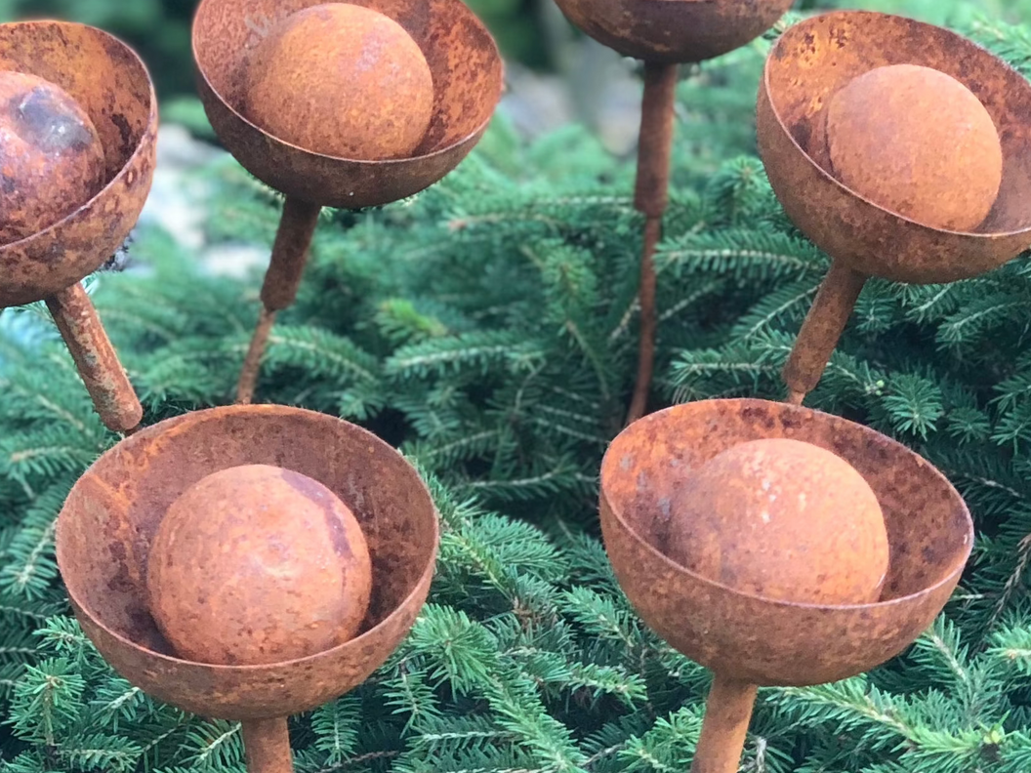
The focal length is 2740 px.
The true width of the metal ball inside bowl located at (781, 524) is 5.1 cm.
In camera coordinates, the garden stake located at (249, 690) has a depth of 63.0 cm.
